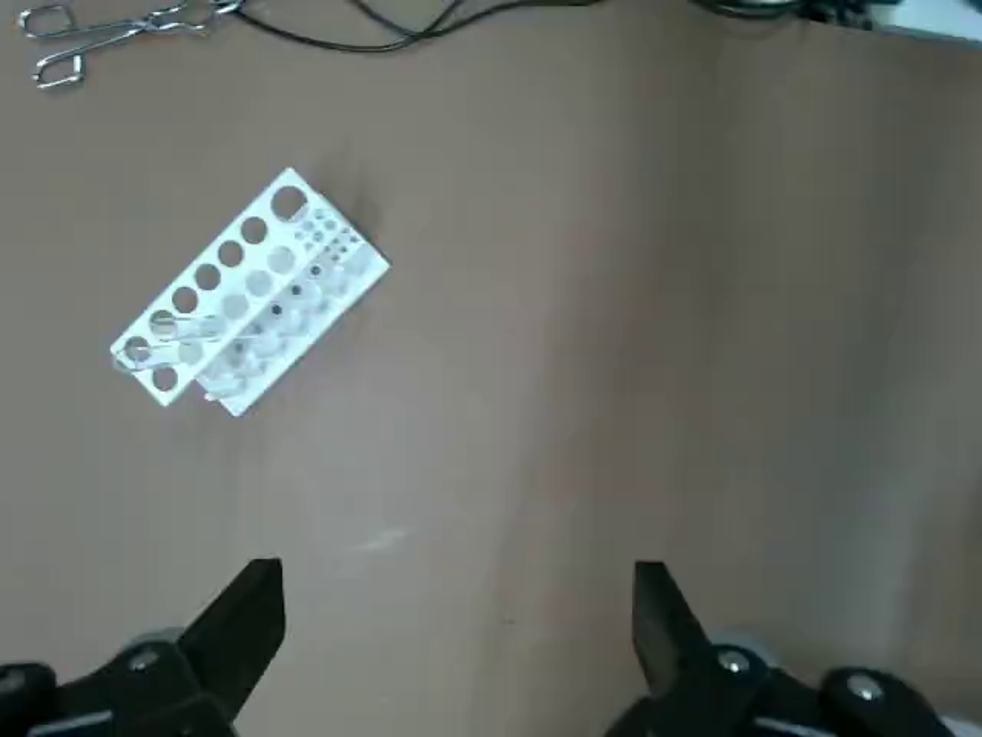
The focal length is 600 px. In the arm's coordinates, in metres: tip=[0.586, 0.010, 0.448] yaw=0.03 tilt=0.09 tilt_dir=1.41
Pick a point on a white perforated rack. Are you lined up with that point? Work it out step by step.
White perforated rack: pixel (287, 267)
Where the gripper would land: (486, 409)
Offset right in the image ~ -0.163 m
Offset up in the image ~ 0.128 m
Image right, in the arm's axes = (cos(yaw), sin(yaw)) = (cos(0.03), sin(0.03)) = (1.000, 0.030)
Image up, in the arm's axes = (-sin(yaw), cos(yaw)) = (-0.030, 1.000)
Move = offset right * image right + offset up * image up = -0.163 * (1.000, 0.030) + 0.128 * (-0.030, 1.000) = (-0.167, 0.123) m
Goal = tip + move = (0.586, 0.010) + (-0.167, 0.123) = (0.419, 0.133) m
Distance to move = sqrt((-0.167)**2 + 0.123**2) = 0.207 m
Lined up (within 0.02 m)? 0.207 >= 0.02, so no
